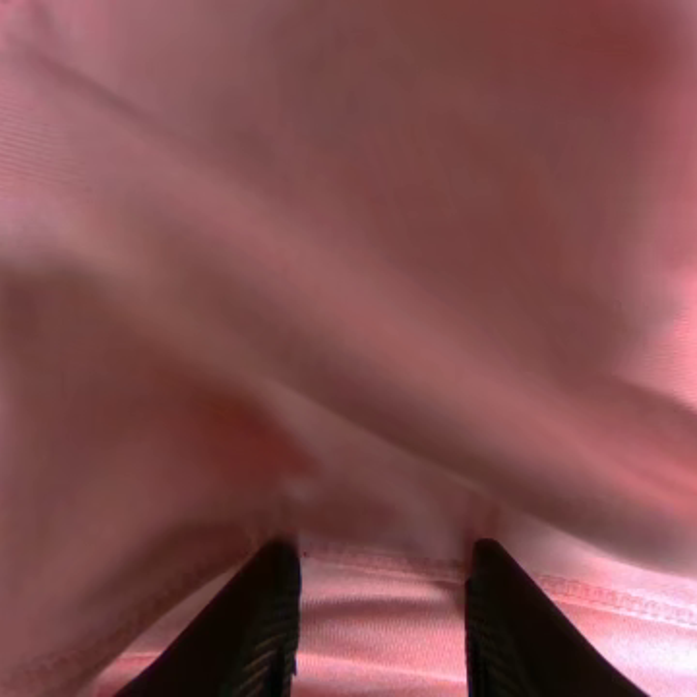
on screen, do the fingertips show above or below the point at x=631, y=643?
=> Above.
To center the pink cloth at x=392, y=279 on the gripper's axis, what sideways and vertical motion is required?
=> 0.4 cm right, 4.2 cm up.
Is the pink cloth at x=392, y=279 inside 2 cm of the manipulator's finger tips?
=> No.
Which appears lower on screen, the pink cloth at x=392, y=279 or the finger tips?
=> The finger tips.
